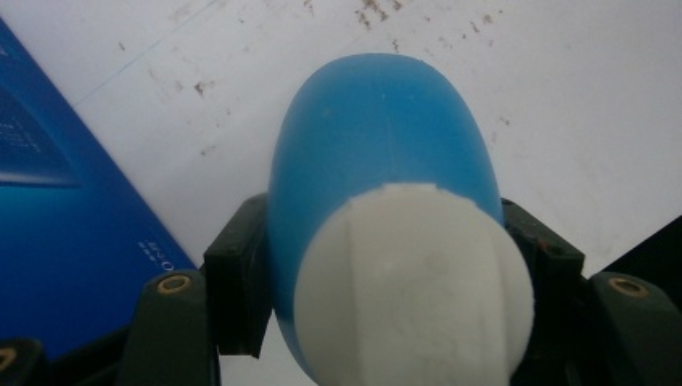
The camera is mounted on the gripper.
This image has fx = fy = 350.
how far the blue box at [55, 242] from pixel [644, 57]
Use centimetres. It's about 35.2 cm.
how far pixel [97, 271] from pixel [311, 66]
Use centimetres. It's about 16.6 cm.
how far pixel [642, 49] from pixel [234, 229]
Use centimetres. It's about 28.9 cm.
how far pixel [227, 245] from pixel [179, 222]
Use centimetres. It's about 18.0 cm.
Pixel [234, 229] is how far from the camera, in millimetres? 83 mm.
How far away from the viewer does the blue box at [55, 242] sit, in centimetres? The depth is 14.8 cm.
